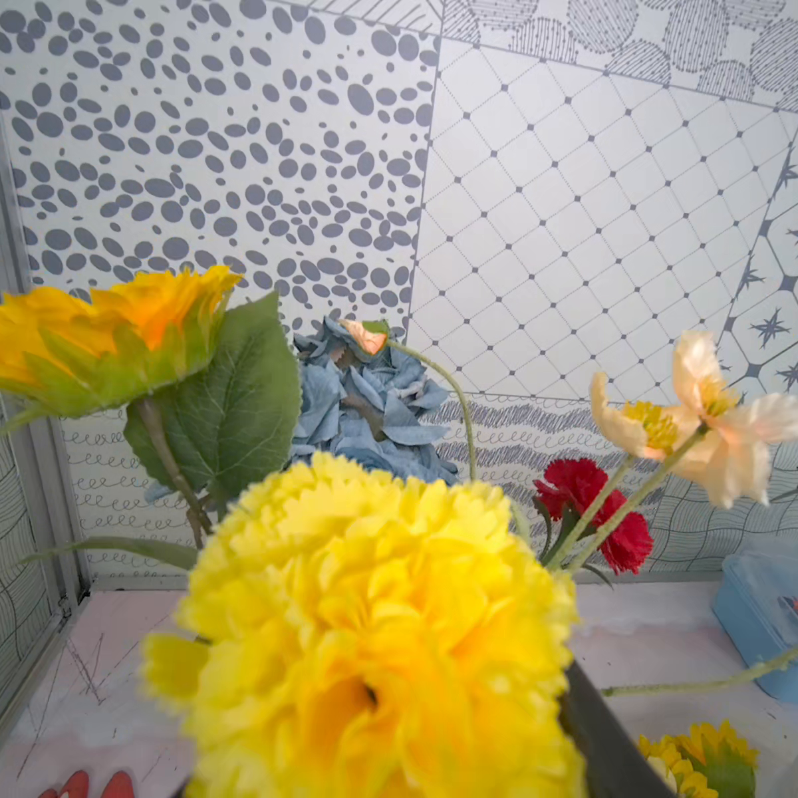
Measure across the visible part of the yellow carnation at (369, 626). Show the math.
True span ≈ 6.3 cm
Opposite edges: (180, 626), (569, 626)
Span in pixels = 569 - 180 = 389 px
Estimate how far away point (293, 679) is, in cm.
6.4
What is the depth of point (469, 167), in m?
0.464
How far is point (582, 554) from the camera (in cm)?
23.7
